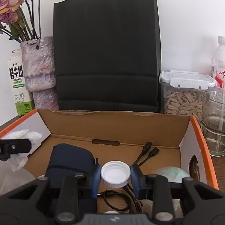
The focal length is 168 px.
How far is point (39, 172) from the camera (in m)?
0.265
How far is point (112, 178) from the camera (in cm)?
11.6
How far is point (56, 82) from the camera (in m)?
0.399
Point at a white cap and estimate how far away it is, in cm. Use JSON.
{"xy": [115, 174], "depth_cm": 11.8}
